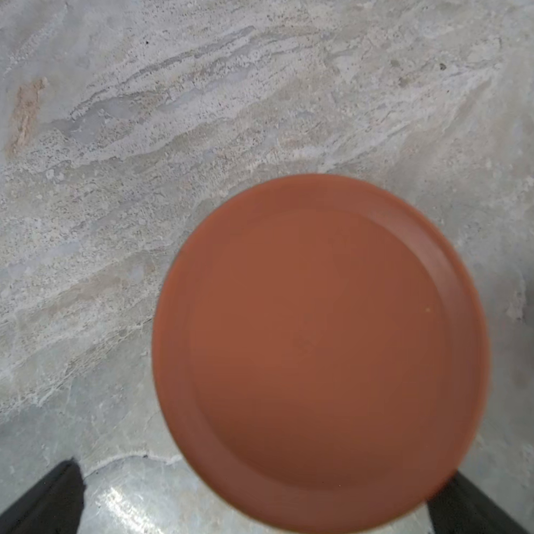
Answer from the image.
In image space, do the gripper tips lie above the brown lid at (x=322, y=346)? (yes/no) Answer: no
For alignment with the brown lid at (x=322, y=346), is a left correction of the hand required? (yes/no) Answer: no
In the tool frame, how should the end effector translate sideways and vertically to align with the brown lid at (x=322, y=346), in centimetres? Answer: right 1.5 centimetres, up 3.3 centimetres
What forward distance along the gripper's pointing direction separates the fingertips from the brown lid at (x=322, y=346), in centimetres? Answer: 1.1 centimetres
